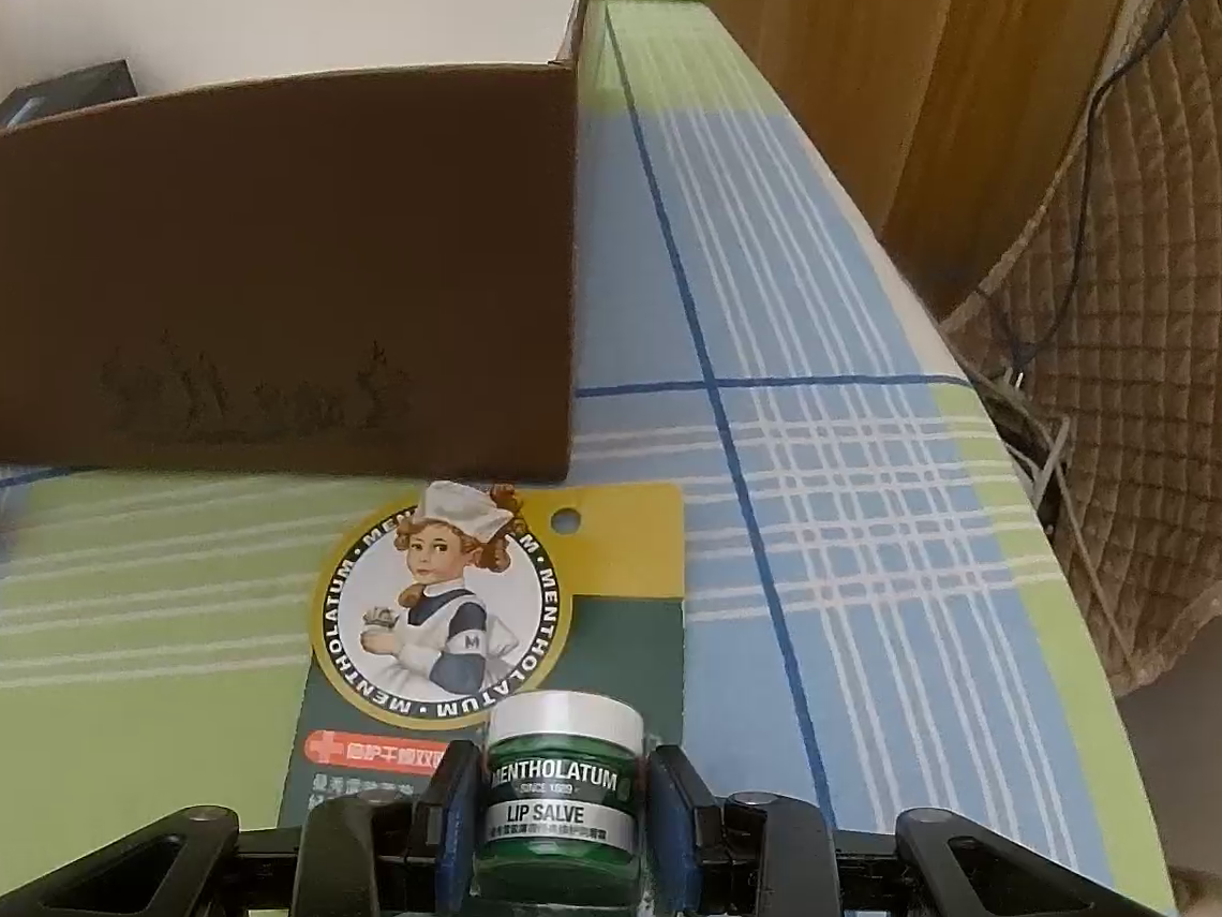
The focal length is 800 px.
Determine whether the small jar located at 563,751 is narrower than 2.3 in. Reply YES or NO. YES
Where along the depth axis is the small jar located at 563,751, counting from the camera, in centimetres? 12.8 cm
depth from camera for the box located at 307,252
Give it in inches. 5.8 in
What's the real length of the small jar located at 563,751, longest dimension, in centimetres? 3.6 cm
